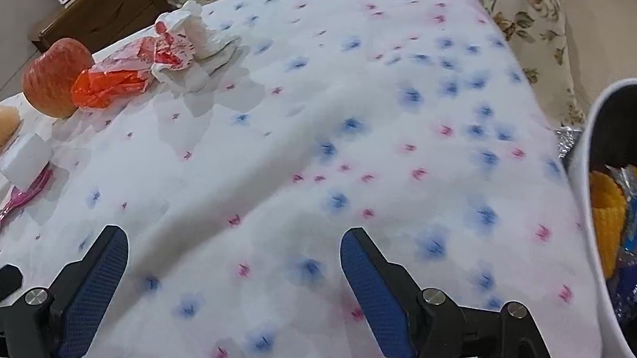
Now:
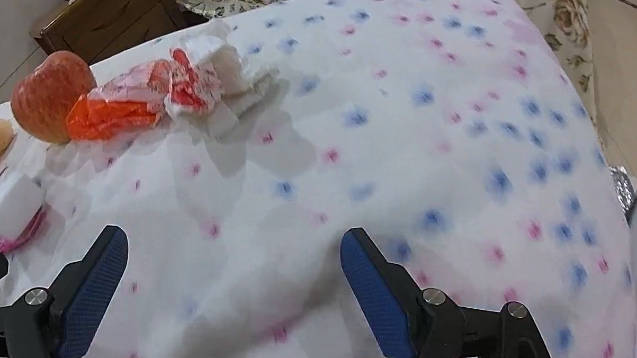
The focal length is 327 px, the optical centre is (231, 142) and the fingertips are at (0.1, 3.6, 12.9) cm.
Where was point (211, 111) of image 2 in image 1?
[186, 68]
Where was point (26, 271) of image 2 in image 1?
[34, 218]
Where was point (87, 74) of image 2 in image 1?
[87, 56]
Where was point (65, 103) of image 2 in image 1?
[70, 79]
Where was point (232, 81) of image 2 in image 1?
[202, 46]
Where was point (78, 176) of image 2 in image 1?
[80, 138]
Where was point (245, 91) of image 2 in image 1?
[214, 54]
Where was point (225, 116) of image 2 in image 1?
[198, 73]
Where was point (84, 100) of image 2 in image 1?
[86, 74]
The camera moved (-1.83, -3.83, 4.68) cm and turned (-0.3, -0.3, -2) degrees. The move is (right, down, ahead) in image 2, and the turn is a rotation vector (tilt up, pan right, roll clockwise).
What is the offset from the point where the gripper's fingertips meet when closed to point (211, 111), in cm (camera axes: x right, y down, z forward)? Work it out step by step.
Same point in image 1: (186, 68)
Lens distortion: small
With the camera's turn undone = (186, 68) rotated by (0.3, 0.3, 2) degrees = (190, 65)
Disparity in y = 65 - 111 = -46 px
Pixels from centre = 65 - 142 = -77 px
Depth = (focal length * move down - pixels from centre * move ahead) / disparity = (327 * (-3.83) - (-77) * 4.68) / (-46) = (-1252.41 - (-360.36)) / (-46) = -892.05 / (-46) = 19.4 cm
Right of the camera = (x - centre x) * depth / focal length = (211 - 231) * 19.4 / 327 = -1.2 cm
Down from the camera = (y - centre y) * depth / focal length = (111 - 142) * 19.4 / 327 = -1.8 cm
Offset = (right, down, depth) - fingertips = (-1.2, -1.8, 19.4) - (0.1, 3.6, 12.9) = (-1.3, -5.4, 6.5) cm
Is that point where the fingertips would close? no
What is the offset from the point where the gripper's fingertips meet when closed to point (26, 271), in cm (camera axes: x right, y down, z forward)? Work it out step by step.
Same point in image 1: (34, 218)
Lens distortion: too large to triangulate
Depth by eye ≈ 19.9 cm
Right of the camera ≈ -15.6 cm
Down from the camera ≈ 9.8 cm
Offset = (right, down, depth) - fingertips = (-15.6, 9.8, 19.9) - (0.1, 3.6, 12.9) = (-15.7, 6.2, 7.0) cm
Is that point where the fingertips would close? no
